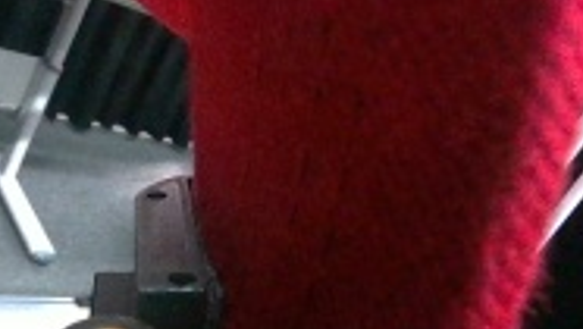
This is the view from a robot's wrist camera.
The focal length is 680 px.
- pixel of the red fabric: (377, 167)
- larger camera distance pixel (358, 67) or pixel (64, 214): Pixel (64, 214)
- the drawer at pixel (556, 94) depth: No drawer in this image
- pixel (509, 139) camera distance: 0.051m
